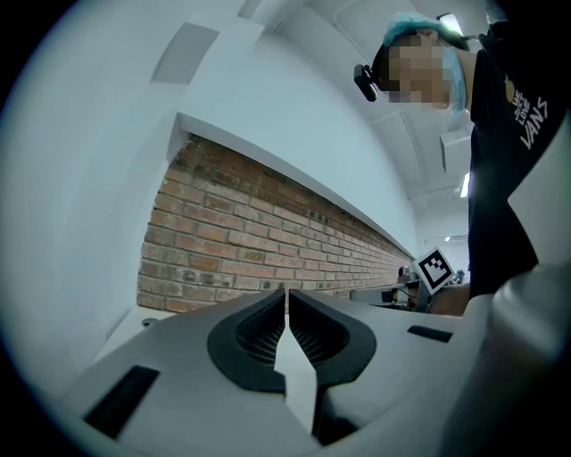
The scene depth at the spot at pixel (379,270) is 133.4 centimeters.
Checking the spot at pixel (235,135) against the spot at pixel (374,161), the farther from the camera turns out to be the spot at pixel (374,161).
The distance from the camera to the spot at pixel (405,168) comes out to 212.1 centimeters.
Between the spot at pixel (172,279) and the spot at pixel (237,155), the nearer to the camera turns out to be the spot at pixel (172,279).
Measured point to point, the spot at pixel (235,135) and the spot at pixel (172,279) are 55.5 centimeters apart.
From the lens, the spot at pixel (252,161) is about 60.3 centimeters away.
